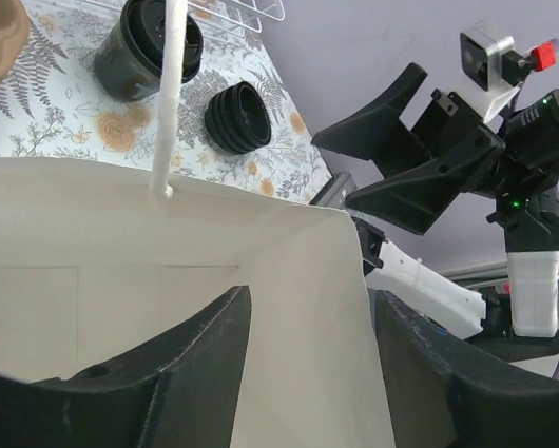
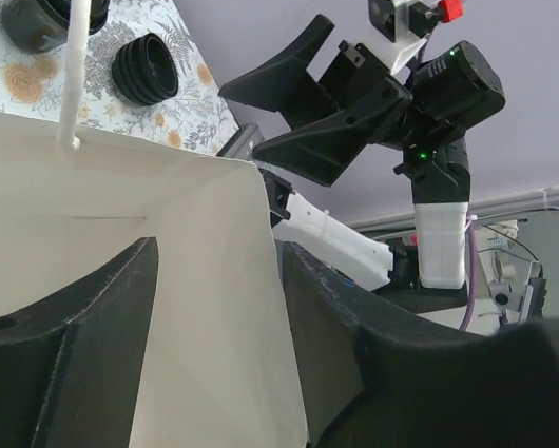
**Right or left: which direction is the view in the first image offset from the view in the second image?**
left

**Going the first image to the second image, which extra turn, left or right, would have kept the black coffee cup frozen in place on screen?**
left

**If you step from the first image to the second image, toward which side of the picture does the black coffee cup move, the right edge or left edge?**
left edge

